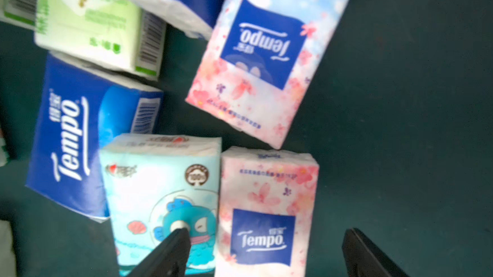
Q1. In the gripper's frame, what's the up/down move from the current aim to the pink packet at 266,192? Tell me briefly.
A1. Approximately 1.9 centimetres up.

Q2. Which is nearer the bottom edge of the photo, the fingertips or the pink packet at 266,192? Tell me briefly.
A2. The fingertips are closer to the bottom edge than the pink packet at 266,192.

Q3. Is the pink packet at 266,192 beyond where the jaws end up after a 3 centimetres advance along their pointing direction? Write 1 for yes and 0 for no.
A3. 0

